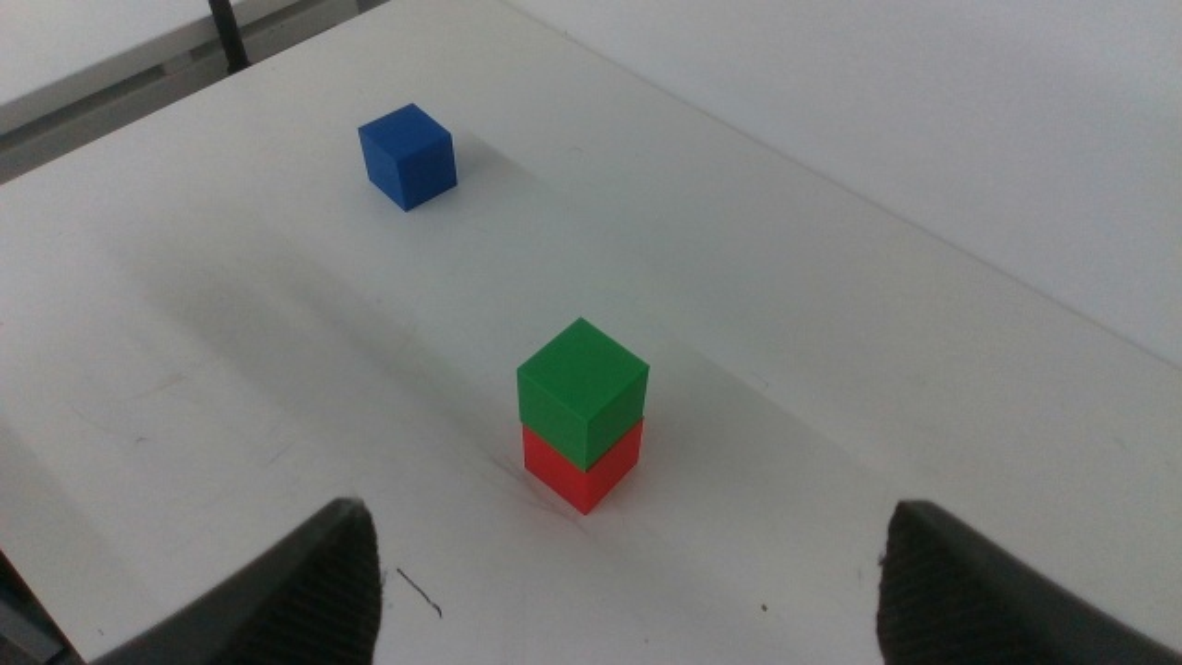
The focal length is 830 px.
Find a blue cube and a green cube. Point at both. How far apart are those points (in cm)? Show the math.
Blue cube: at (409, 150), depth ~ 61.3 cm
Green cube: at (584, 377), depth ~ 43.5 cm
Gap in the image plane ~ 20.3 cm
Depth gap = 61.3 - 43.5 = 17.8 cm
Straight-line distance = sqrt(gap in the image plane**2 + depth gap**2) = sqrt(20.3**2 + 17.8**2) = 27.0 cm
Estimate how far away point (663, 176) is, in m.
0.675
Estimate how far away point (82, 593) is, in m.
0.457
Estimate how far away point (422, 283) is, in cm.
59.9
